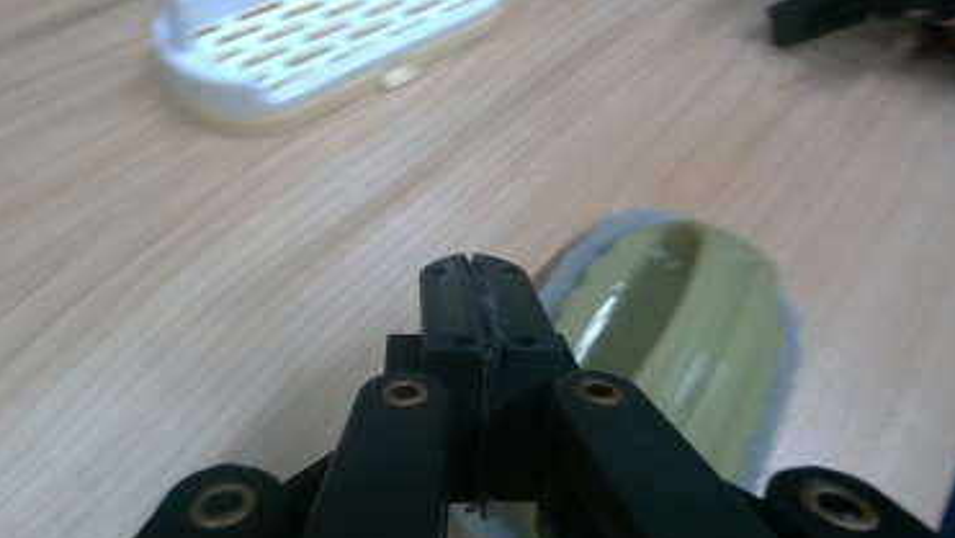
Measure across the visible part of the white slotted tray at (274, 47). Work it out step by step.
Actual size ≈ 11.6 cm
Edges: (160, 54), (441, 54)
Size in the image = 441 - 160 = 281 px
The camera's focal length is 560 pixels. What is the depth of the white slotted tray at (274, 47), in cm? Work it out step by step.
Depth = focal length * actual size / size in the image = 560 * 11.6 / 281 = 23.1 cm
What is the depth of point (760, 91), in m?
0.27
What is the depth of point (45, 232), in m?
0.19
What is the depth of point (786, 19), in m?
0.28
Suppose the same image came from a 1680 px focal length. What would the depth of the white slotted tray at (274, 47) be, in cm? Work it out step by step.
Depth = focal length * actual size / size in the image = 1680 * 11.6 / 281 = 69.4 cm
